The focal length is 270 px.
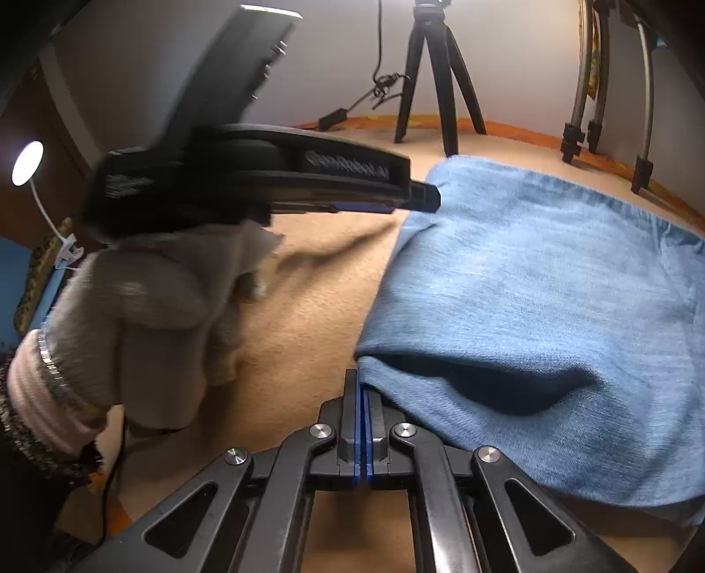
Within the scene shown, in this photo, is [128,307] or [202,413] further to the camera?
[202,413]

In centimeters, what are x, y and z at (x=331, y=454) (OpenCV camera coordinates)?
(-0.7, 4.7, 7.7)

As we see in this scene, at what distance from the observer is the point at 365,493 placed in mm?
108

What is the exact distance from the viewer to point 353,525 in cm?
9.9

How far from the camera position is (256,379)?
160 millimetres

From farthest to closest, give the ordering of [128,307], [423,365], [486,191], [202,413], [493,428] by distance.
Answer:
[486,191]
[202,413]
[423,365]
[493,428]
[128,307]

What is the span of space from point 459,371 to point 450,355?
10mm

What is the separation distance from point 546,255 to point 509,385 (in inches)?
4.26

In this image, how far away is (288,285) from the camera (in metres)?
0.203

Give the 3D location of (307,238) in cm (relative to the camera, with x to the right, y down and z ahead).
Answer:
(-4.2, -6.0, 23.4)

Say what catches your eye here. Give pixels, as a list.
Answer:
- folded pants [551, 287]

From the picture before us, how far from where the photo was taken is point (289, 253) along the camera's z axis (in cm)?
22.7

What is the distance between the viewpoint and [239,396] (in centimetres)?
15.6

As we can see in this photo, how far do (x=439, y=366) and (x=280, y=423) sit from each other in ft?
0.301

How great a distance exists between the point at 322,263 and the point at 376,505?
0.168m

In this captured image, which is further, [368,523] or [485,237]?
[485,237]

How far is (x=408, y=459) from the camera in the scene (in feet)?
0.245

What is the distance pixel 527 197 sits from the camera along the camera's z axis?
18.6 centimetres
